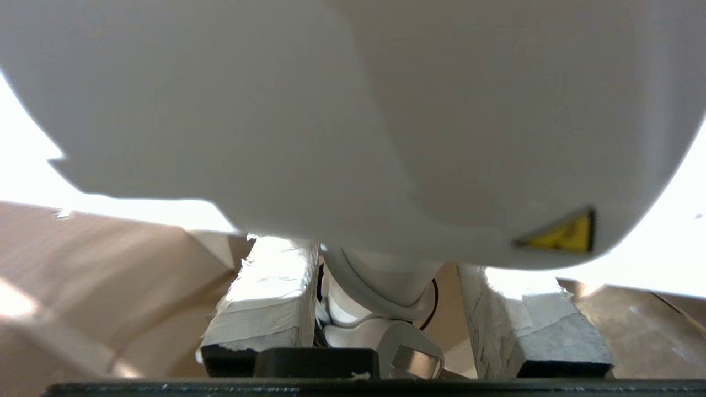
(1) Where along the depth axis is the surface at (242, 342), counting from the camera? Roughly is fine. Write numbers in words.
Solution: seven centimetres
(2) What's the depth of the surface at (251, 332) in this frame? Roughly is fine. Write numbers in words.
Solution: seven centimetres
